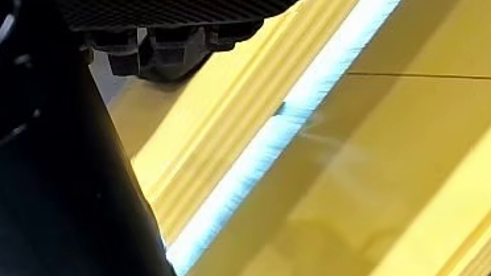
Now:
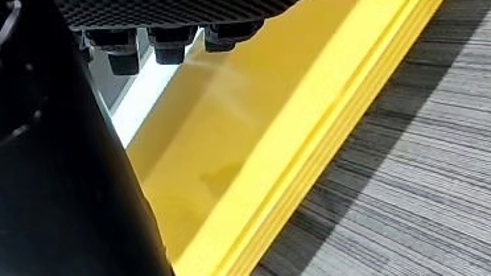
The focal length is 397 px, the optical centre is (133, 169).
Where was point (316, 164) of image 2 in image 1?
[482, 267]
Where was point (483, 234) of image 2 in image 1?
out of view
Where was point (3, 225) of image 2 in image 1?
on the gripper
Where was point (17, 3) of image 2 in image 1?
on the gripper
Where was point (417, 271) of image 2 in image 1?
out of view
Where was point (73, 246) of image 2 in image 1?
on the gripper
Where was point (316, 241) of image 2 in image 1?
out of view
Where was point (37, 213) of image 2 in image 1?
on the gripper
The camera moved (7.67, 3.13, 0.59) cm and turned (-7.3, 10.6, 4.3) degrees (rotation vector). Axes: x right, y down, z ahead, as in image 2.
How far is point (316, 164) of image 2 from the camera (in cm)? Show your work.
Match in image 1: (482, 267)
Lens distortion: small
Without the rotation = (482, 267) rotated by (7.3, -10.6, -4.3) degrees = (368, 186)
Parallax in x = 368 - 316 = 52 px
Pixels from centre = 368 - 133 = 235 px
Depth = (focal length · move right - pixels from centre · move ahead) / parallax = (397 · 7.67 - 235 · 0.59) / 52 = (3044.99 - 138.65) / 52 = 2906.34 / 52 = 55.9 cm
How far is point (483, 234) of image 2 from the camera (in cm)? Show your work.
Match in image 1: out of view, so can't triangulate
Depth ≈ 54.2 cm
